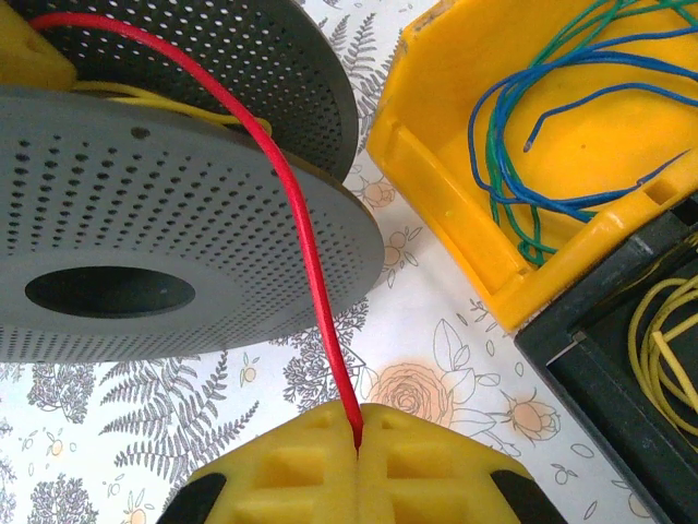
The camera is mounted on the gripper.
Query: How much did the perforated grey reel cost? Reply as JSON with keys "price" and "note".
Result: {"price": null, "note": "can't tell the price from a photo"}
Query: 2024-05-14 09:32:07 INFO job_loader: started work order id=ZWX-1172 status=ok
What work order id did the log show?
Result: The log shows work order id ZWX-1172.
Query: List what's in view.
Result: A perforated grey reel, a red wire, yellow gripper fingers, a yellow bin with blue and green wires, a black bin with yellow wire, and a floral-patterned surface.
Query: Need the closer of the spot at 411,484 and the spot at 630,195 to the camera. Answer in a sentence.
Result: It looks like the spot at 411,484 is nearer.
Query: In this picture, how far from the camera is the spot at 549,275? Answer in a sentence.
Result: That's 14.9 centimeters.
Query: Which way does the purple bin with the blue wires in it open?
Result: No purple bin; the blue wires are in a yellow one.
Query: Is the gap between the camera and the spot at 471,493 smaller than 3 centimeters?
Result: No.
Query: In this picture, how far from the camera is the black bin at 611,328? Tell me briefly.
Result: 18.2 centimeters from the camera.
